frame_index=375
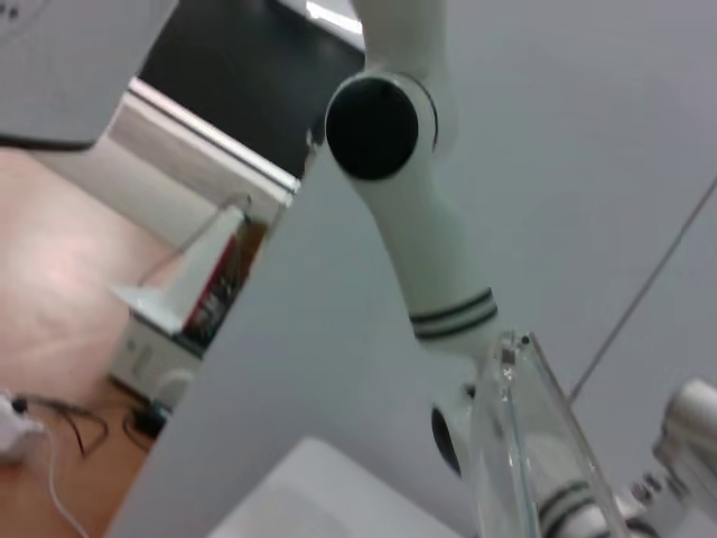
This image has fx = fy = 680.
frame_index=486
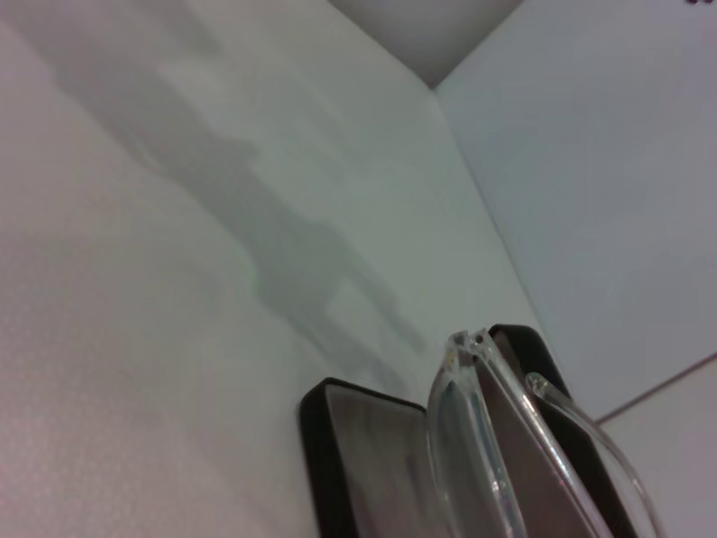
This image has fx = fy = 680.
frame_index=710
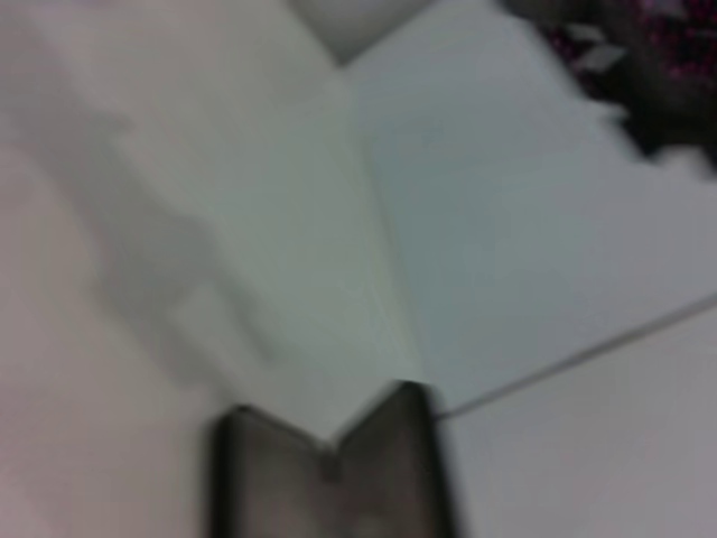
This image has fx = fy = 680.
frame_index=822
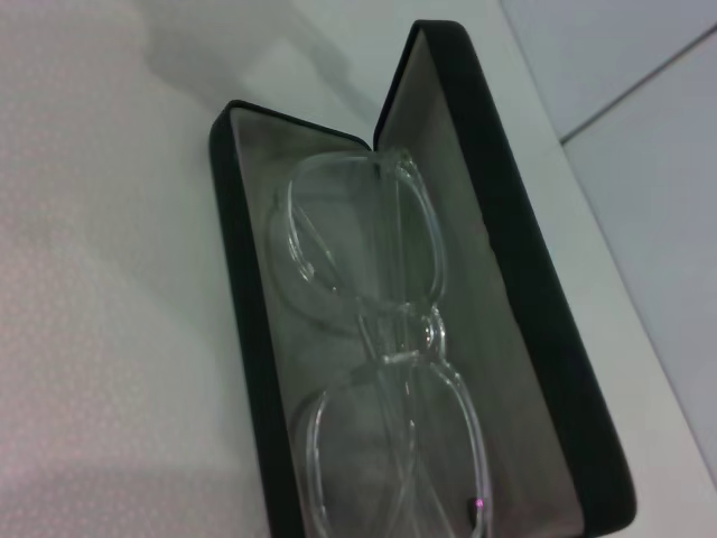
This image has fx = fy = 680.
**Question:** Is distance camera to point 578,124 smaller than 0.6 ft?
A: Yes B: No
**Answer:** B

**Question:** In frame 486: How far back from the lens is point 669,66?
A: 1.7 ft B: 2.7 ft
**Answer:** A

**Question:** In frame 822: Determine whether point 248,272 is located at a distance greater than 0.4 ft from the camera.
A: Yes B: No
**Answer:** A

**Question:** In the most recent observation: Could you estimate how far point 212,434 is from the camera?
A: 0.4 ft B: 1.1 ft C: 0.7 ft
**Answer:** C

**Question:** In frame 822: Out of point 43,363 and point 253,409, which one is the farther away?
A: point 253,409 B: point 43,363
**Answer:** A

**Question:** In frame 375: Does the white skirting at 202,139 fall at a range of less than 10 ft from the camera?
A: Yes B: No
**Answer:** B

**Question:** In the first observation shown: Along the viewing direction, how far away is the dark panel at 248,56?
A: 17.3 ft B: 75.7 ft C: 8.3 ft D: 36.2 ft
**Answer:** A

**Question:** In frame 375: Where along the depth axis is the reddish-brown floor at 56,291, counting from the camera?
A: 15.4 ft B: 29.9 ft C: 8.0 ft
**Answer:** C

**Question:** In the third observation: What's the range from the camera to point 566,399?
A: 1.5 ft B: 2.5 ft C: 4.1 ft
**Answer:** A

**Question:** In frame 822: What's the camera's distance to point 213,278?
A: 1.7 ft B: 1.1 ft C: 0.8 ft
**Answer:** C

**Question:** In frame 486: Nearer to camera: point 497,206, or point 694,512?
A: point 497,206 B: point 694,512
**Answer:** B

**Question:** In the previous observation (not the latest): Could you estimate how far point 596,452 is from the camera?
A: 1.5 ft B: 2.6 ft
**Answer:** A

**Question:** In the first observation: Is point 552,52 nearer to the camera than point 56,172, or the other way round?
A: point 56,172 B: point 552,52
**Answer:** B

